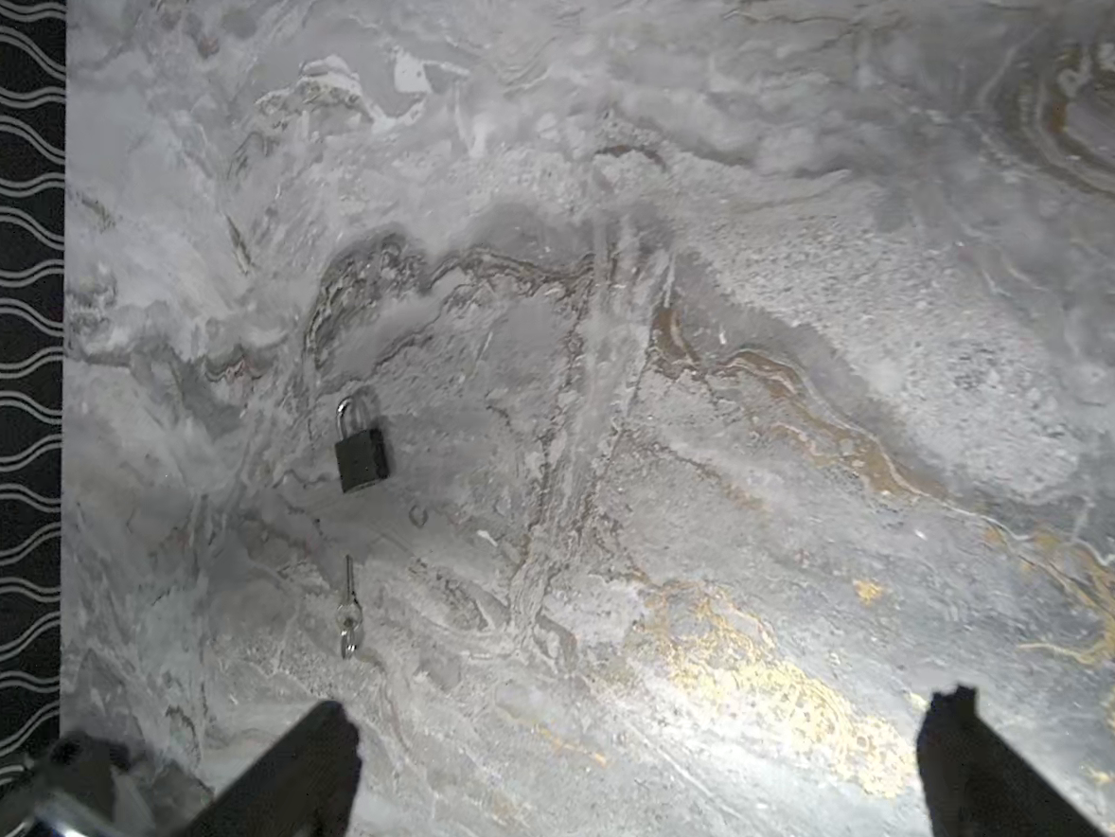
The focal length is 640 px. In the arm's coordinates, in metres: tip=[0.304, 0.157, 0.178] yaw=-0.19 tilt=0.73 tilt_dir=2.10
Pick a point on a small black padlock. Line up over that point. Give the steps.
Small black padlock: at (363, 467)
Going straight down, the gripper lands at: (857, 542)
Gap right in the image ~ -0.267 m
Gap up in the image ~ 0.019 m
Image right, in the arm's axes = (cos(yaw), sin(yaw)) = (cos(-0.19), sin(-0.19)) = (0.982, -0.189)
Image up, in the arm's axes = (-sin(yaw), cos(yaw)) = (0.189, 0.982)
Move = gap right * image right + gap up * image up = -0.267 * (0.982, -0.189) + 0.019 * (0.189, 0.982) = (-0.259, 0.069) m
New position = tip + move = (0.304, 0.157) + (-0.259, 0.069) = (0.045, 0.226) m
Distance to move = sqrt((-0.259)**2 + 0.069**2) = 0.268 m
Lined up before moving (within 0.02 m)? 0.268 >= 0.02, so no
